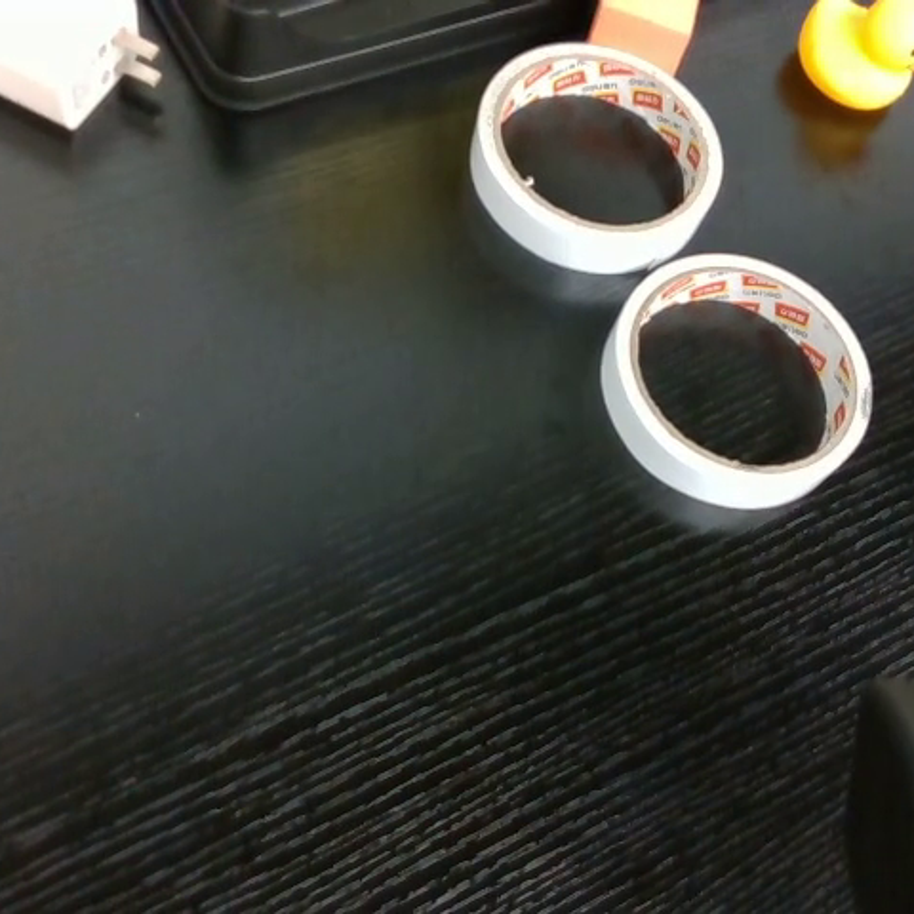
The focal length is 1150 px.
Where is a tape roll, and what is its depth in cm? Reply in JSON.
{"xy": [587, 71], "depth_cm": 45.5}
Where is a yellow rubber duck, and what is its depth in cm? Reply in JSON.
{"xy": [861, 52], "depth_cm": 47.5}
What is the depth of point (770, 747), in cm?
35.6
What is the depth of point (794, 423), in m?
0.412
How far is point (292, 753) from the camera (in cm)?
32.8
